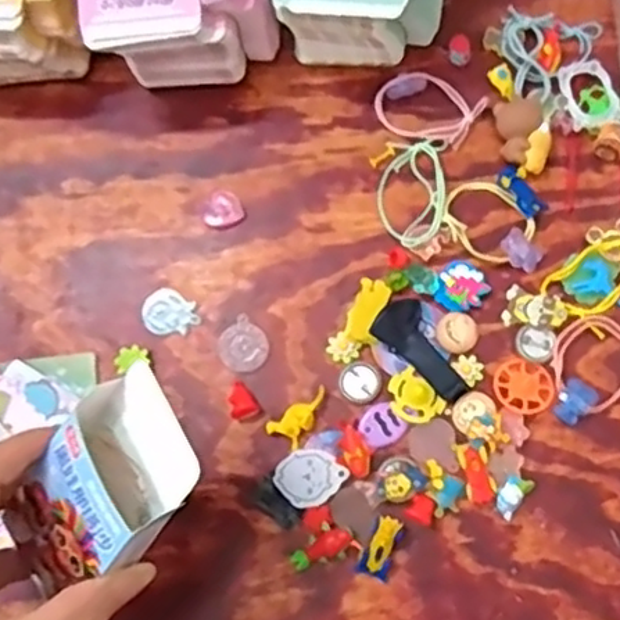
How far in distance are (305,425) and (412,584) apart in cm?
10.4

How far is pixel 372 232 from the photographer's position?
1.545ft

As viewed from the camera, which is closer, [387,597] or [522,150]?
[387,597]

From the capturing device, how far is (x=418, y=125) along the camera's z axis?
48.7 cm

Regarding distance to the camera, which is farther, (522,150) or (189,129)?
(189,129)

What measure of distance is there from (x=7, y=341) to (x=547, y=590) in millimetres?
329

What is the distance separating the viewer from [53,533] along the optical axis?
0.381 m

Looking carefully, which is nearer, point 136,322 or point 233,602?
point 233,602

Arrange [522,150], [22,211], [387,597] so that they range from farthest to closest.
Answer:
[22,211] > [522,150] > [387,597]

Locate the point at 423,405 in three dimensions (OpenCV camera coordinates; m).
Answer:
(0.064, 0.054, 0.432)

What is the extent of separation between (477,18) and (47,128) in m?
0.271

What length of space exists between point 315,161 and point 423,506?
0.706 feet

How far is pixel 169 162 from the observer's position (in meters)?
0.509

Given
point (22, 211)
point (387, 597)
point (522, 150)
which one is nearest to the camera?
point (387, 597)

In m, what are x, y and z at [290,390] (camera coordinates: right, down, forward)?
(-0.008, 0.046, 0.451)

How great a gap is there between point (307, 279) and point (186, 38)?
14.4cm

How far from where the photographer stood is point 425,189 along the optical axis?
476 mm

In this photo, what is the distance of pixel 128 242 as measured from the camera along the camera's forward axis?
497 millimetres

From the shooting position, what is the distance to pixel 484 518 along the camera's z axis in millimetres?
414

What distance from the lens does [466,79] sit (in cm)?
48.8

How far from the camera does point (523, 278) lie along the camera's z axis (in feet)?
1.475

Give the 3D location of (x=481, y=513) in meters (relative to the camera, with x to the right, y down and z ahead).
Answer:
(0.093, 0.111, 0.414)

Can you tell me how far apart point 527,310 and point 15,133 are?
0.324 metres
